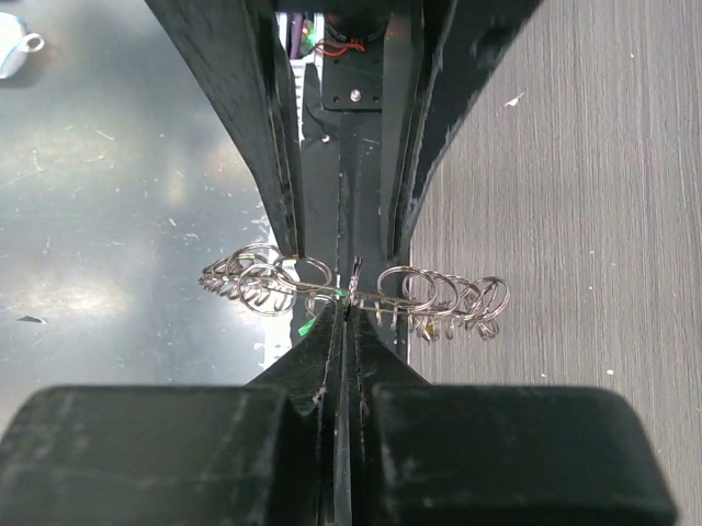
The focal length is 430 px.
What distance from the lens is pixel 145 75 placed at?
0.447 meters

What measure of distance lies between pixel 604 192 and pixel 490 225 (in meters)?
0.115

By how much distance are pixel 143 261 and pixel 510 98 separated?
40.3 centimetres

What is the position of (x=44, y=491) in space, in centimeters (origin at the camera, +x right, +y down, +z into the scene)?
(-2.1, 1.6, 2.9)

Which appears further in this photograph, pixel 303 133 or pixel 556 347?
pixel 303 133

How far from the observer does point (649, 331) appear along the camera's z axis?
0.399m

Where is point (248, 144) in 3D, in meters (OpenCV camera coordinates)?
(-0.025, -0.029, 0.104)

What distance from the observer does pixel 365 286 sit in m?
0.418

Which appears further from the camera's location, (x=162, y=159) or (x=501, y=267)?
(x=162, y=159)

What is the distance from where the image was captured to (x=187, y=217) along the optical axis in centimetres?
43.2

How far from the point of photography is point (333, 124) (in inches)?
17.06

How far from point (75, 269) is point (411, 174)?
43.6 cm

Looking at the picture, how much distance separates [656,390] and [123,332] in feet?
1.684

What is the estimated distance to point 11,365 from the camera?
0.428 m

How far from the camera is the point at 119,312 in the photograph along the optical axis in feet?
1.401

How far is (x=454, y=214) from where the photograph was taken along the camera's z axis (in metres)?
0.419

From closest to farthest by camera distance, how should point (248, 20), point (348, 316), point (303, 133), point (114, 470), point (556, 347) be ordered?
1. point (114, 470)
2. point (248, 20)
3. point (348, 316)
4. point (556, 347)
5. point (303, 133)
